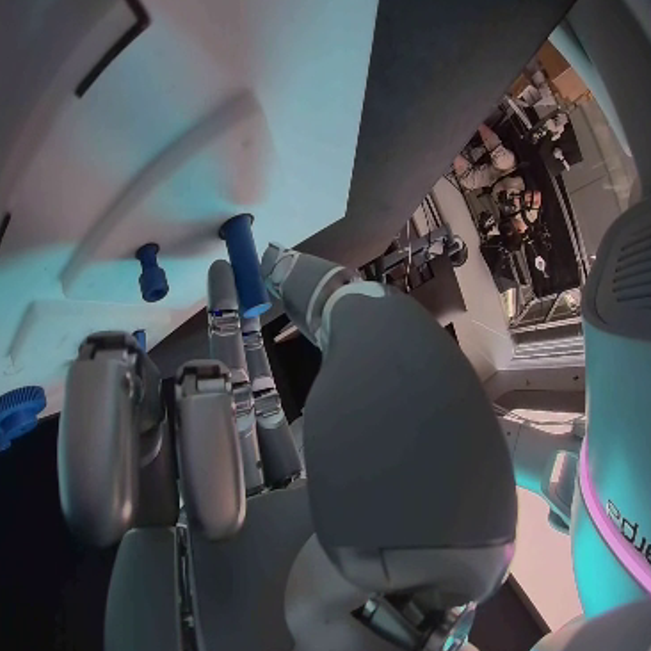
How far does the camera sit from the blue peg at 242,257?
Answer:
The blue peg at 242,257 appears at a camera distance of 120 millimeters.
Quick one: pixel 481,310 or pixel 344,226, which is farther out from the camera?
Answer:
Of the two, pixel 344,226 and pixel 481,310, the farther is pixel 481,310.
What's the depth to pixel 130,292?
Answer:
The camera is separated from pixel 130,292 by 111 millimeters.
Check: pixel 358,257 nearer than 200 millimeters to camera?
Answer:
Nope
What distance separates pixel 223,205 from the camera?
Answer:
Measured from the camera, pixel 223,205 is 106 millimeters away.
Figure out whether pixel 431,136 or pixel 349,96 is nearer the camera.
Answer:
For pixel 349,96 versus pixel 431,136, closer to the camera is pixel 349,96.
